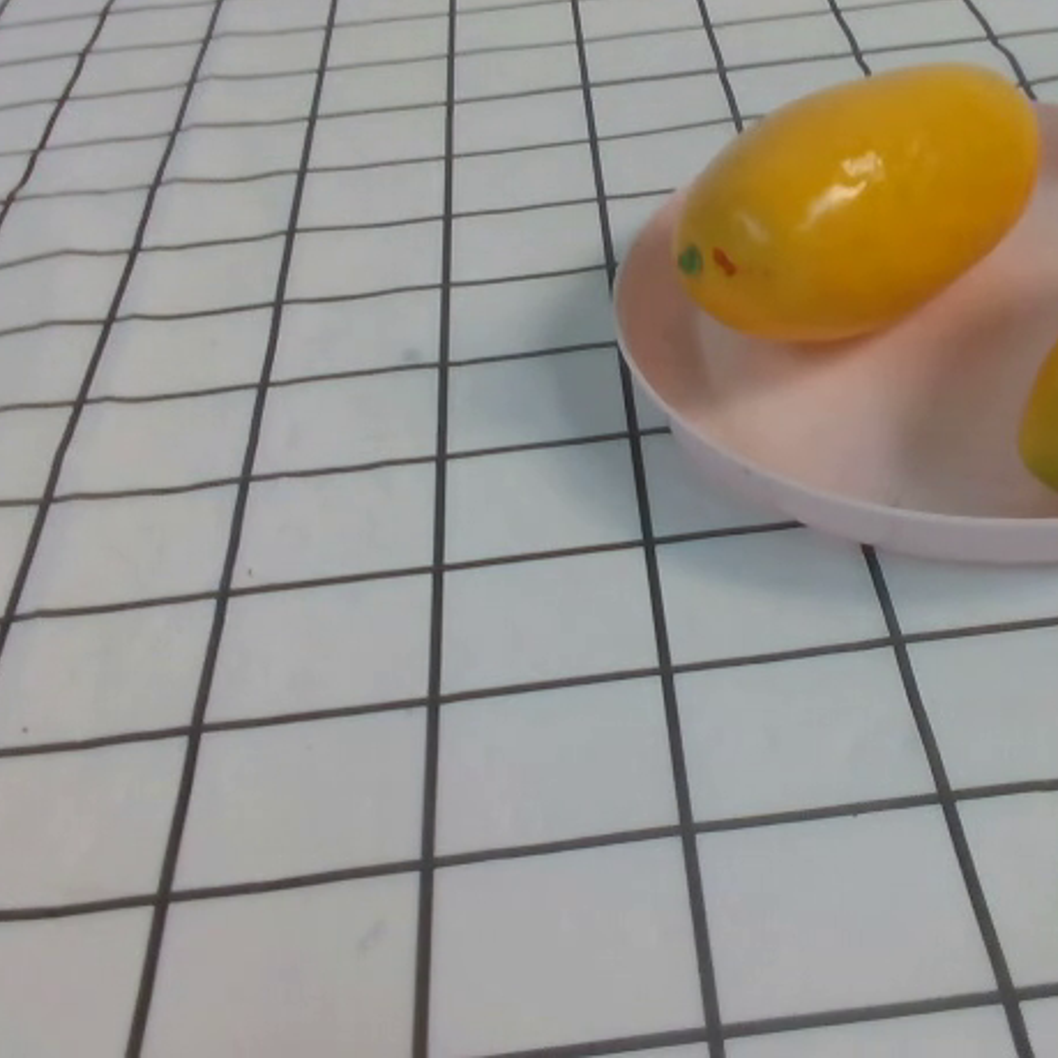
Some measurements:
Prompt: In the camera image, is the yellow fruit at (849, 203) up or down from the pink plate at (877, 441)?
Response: up

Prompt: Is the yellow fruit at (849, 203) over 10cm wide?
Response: no

